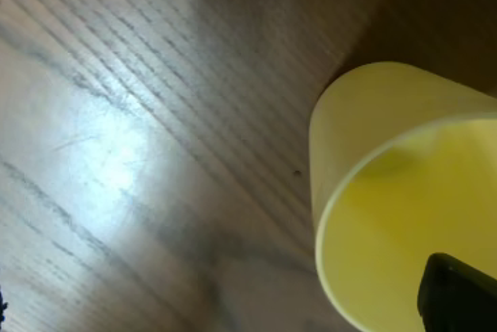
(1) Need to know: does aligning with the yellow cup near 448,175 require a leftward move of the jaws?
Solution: no
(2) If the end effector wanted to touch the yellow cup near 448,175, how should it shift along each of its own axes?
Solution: right by 99 mm, down by 22 mm, forward by 76 mm
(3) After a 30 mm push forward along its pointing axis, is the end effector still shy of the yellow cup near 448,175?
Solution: yes
